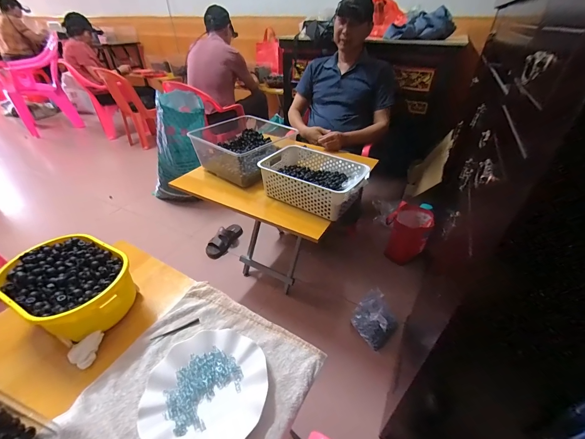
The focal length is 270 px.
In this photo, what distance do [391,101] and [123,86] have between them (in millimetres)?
2174

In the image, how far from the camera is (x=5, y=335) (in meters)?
0.51

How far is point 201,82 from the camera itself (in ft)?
5.95

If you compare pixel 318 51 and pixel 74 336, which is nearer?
pixel 74 336

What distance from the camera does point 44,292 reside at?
475 mm

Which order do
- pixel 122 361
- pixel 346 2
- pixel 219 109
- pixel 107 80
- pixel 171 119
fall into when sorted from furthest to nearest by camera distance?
pixel 107 80, pixel 219 109, pixel 171 119, pixel 346 2, pixel 122 361

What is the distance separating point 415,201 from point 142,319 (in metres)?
1.41

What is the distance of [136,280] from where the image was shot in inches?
23.33

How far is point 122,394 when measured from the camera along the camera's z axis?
1.384 feet

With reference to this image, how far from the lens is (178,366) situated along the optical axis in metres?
0.44

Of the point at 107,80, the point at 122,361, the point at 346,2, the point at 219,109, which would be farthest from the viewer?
the point at 107,80

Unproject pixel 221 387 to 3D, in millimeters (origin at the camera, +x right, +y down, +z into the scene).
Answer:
(-114, 270, 429)

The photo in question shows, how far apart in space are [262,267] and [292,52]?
1.26 meters

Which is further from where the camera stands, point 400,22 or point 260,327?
point 400,22

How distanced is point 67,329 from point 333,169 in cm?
77.4

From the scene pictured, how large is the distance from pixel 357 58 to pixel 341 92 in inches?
6.20

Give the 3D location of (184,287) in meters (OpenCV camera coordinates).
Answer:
(-0.240, 0.151, 0.594)

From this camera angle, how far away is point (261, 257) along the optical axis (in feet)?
4.12

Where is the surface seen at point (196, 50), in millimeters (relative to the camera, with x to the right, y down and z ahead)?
(-627, -1109, 1748)

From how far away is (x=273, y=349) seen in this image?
480 millimetres

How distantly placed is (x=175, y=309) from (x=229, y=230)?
0.93 m

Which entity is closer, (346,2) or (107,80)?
(346,2)

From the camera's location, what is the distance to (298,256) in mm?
1220
